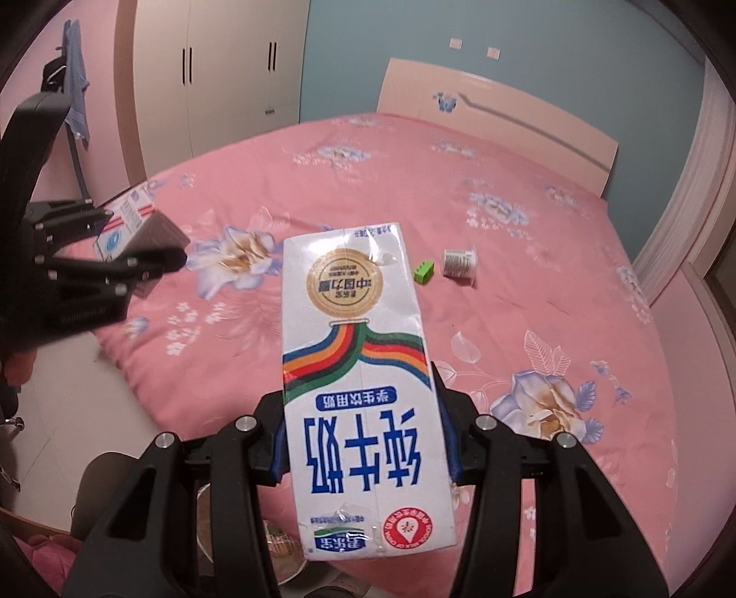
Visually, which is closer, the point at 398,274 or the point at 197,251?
the point at 398,274

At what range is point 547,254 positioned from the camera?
2.145 feet

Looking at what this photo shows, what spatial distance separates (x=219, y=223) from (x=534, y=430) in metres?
0.704

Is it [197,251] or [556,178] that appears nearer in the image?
[197,251]

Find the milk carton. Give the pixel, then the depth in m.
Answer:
(364,395), 0.081 m

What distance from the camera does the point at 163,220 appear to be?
13.3 cm

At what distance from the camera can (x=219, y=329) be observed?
360 mm

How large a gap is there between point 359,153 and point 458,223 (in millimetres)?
561

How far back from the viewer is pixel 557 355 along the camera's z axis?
1.336 feet

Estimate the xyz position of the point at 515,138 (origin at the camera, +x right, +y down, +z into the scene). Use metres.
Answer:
(1.014, -1.103, 1.476)

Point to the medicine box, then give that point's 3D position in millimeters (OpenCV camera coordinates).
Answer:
(137,226), at (-133, -44, 121)

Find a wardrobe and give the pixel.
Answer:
(221, 69)

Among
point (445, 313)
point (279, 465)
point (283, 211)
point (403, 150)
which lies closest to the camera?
point (279, 465)

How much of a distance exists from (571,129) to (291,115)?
2352mm

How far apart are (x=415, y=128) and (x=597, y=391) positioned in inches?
66.77

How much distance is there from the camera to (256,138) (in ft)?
3.366

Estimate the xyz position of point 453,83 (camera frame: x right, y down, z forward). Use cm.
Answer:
(61.1, -150.9, 145.8)

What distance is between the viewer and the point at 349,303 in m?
0.094

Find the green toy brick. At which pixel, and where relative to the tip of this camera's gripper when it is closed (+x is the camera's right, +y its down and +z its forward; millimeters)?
(425,271), offset (105, -89, 362)

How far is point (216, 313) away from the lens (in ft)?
1.236

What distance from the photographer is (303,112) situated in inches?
87.59
